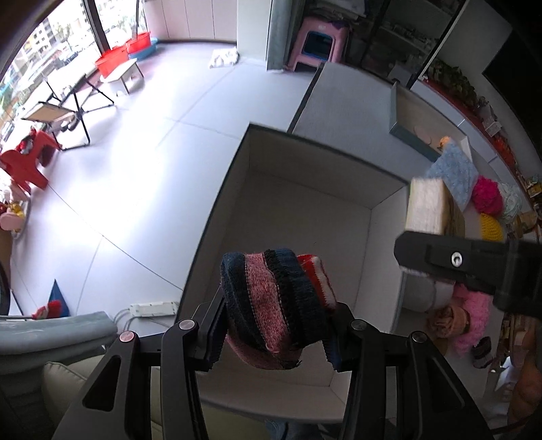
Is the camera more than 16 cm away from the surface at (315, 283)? No.
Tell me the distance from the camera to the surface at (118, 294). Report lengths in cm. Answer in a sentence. The camera's distance to the surface at (118, 294) comes out to 69.7 cm.
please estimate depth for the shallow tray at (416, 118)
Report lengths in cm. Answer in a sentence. From the look of it, the shallow tray at (416, 118) is 37.8 cm from the camera.
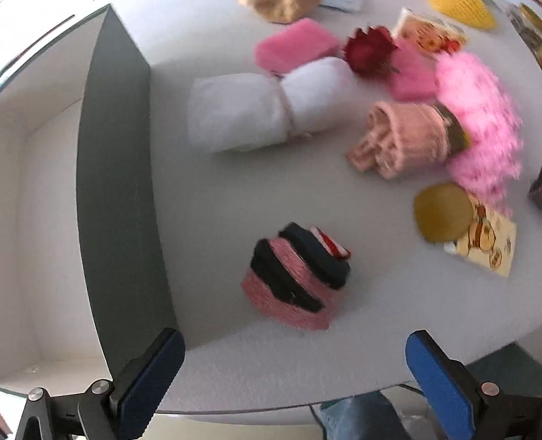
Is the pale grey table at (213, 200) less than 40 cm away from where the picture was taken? Yes.
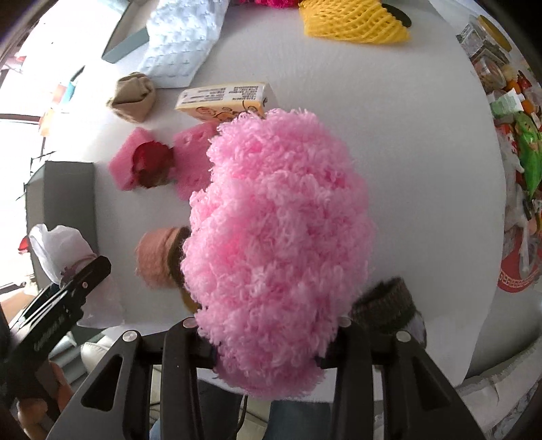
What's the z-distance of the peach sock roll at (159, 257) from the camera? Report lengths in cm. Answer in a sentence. From the lens, the peach sock roll at (159, 257) is about 16.6 cm away.
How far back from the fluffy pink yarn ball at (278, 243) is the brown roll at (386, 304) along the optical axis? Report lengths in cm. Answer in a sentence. Along the depth axis, the brown roll at (386, 304) lies beyond the fluffy pink yarn ball at (278, 243) by 6.2 cm.
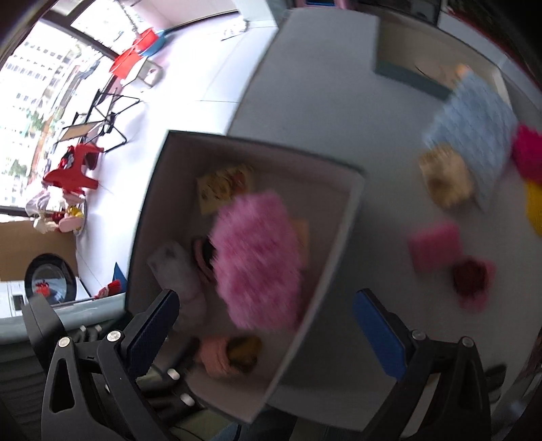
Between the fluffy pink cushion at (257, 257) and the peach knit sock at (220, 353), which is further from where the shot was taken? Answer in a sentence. When the peach knit sock at (220, 353) and the fluffy pink cushion at (257, 257) are compared by camera distance, the farther is the peach knit sock.
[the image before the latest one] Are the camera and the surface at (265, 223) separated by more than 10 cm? No.
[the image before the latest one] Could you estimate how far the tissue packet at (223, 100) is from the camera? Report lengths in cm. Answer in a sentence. The camera's distance to the tissue packet at (223, 100) comes out to 12.2 cm.
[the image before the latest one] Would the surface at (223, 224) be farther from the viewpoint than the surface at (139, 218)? No.
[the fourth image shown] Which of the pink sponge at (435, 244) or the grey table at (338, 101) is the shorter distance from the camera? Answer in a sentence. Of the pink sponge at (435, 244) and the grey table at (338, 101), the shallower in depth is the pink sponge.
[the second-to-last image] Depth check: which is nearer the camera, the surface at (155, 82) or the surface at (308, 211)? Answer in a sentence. From the camera's viewpoint, the closer of the surface at (155, 82) and the surface at (308, 211) is the surface at (308, 211).
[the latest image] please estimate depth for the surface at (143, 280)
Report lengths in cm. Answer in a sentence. The range from the camera to the surface at (143, 280) is 22.9 cm.
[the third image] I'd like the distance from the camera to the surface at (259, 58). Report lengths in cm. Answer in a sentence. The surface at (259, 58) is at a depth of 15.2 cm.
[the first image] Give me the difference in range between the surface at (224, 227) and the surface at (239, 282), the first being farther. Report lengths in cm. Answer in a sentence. Along the optical axis, the surface at (224, 227) is offset behind the surface at (239, 282) by 17.1 cm.
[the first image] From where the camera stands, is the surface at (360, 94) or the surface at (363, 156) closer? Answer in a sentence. Between the surface at (360, 94) and the surface at (363, 156), the one more in the foreground is the surface at (363, 156).
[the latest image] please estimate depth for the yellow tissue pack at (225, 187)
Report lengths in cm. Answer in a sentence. From where the picture was taken, the yellow tissue pack at (225, 187) is about 25.4 cm away.
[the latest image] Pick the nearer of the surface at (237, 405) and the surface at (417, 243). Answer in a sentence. Looking at the surface at (237, 405) and the surface at (417, 243), what sits nearer the lens is the surface at (237, 405).
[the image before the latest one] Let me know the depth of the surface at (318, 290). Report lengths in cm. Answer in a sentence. In camera coordinates, the surface at (318, 290) has a depth of 6.4 cm.
